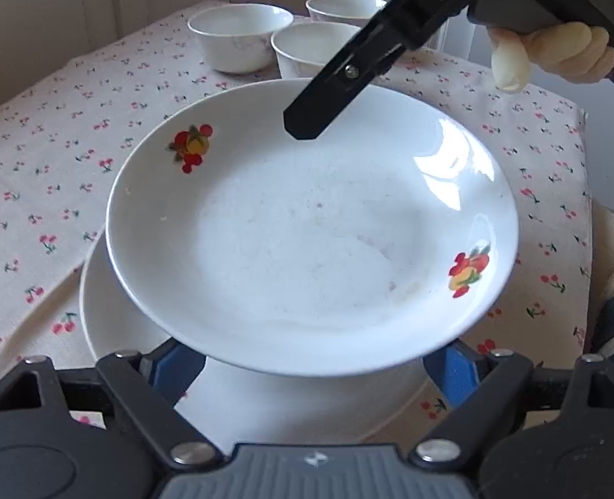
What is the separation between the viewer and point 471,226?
0.171 metres

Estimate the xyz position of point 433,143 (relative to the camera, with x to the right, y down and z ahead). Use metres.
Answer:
(0.064, -0.053, 0.199)

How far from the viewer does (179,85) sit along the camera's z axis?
1.284 feet

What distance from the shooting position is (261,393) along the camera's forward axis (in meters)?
0.173

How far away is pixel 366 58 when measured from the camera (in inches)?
5.65

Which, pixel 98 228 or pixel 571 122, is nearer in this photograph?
pixel 98 228

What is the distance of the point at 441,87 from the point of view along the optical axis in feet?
1.339

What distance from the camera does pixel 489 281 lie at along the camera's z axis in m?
0.140

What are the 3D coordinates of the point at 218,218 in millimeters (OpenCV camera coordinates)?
(-41, -14, 192)

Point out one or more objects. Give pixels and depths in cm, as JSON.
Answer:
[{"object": "cherry-print tablecloth", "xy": [13, 203], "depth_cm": 27.0}, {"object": "fruit-patterned plate", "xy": [310, 231], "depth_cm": 19.0}]

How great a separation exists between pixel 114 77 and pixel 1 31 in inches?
13.84

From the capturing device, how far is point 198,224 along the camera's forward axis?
0.618 ft

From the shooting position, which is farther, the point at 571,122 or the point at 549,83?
the point at 549,83

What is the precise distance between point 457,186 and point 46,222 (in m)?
0.270

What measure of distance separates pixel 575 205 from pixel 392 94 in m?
0.198

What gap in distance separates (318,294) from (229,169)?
0.080 metres

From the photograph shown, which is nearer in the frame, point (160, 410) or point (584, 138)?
point (160, 410)

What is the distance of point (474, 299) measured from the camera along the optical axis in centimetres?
13.8
